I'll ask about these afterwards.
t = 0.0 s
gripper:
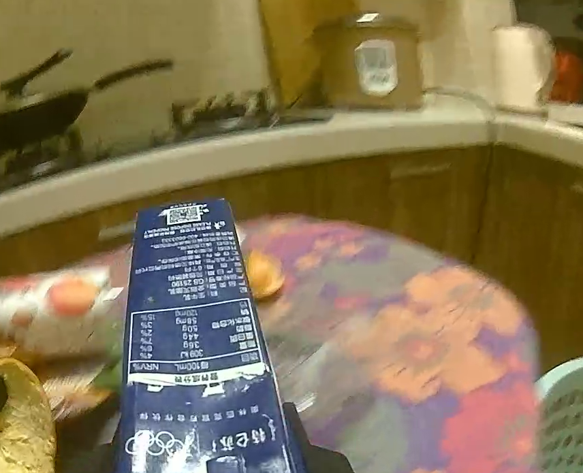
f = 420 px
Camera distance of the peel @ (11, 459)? Roughly 11.0 cm.
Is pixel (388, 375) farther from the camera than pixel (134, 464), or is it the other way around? Pixel (388, 375).
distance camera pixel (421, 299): Roughly 35.9 cm.
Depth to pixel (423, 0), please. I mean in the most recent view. Roughly 130.7 cm.
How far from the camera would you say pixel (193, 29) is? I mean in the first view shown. Roughly 108.4 cm.
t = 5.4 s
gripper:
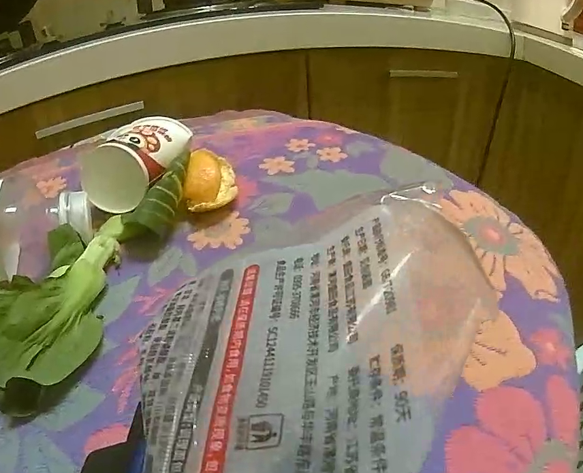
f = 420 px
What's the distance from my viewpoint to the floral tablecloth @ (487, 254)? Roughly 24.4 cm.
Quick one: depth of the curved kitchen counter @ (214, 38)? Roughly 48.9 cm.
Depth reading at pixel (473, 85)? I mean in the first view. Roughly 125.5 cm.
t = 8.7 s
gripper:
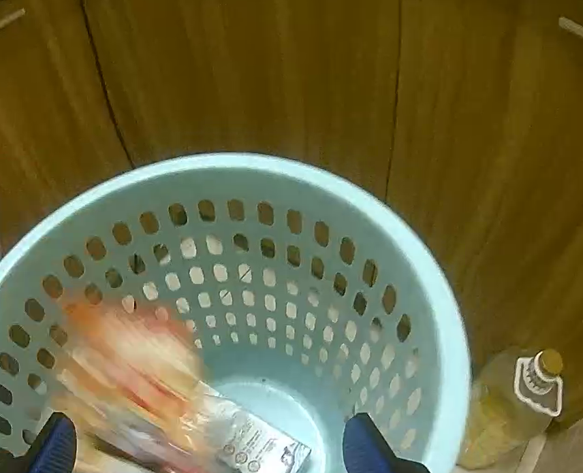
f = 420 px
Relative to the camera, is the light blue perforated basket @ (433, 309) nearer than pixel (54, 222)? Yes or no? Yes.
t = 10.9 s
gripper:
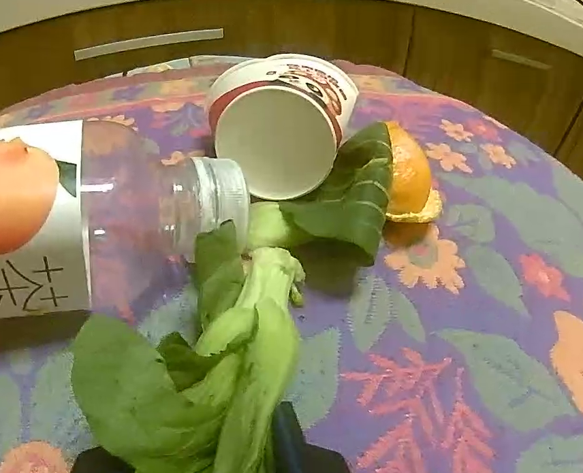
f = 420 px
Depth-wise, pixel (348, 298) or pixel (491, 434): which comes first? Pixel (491, 434).
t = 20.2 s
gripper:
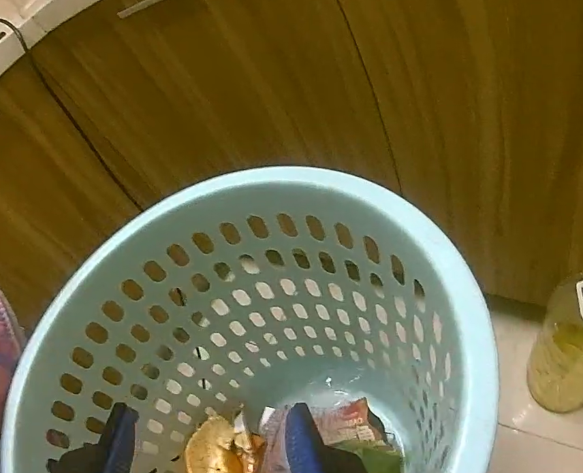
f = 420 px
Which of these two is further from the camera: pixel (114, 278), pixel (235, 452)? Pixel (235, 452).
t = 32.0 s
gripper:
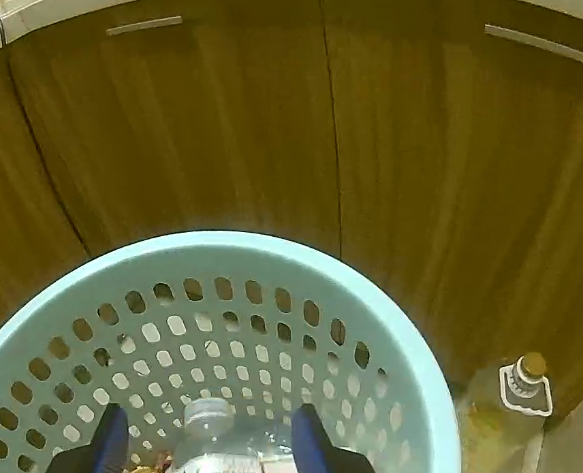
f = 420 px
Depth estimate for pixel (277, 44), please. Roughly 47.7 cm.
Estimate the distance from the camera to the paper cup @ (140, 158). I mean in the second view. Roughly 26.4 cm.
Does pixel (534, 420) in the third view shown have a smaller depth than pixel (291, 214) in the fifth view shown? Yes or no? No.
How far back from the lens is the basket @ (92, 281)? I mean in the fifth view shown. Roughly 26.3 cm.
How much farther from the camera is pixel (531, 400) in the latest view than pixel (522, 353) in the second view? 32.7 cm.
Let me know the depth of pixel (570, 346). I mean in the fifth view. Roughly 53.8 cm.
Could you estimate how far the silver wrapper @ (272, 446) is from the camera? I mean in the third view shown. Roughly 36.0 cm.
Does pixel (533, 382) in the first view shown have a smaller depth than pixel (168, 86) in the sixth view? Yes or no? Yes.
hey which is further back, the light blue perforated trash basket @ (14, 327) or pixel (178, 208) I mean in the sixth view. Pixel (178, 208).
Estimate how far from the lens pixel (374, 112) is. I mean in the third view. Roughly 55.8 cm.
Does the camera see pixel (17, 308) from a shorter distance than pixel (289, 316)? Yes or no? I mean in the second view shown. No.
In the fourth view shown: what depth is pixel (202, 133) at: Roughly 25.2 cm.
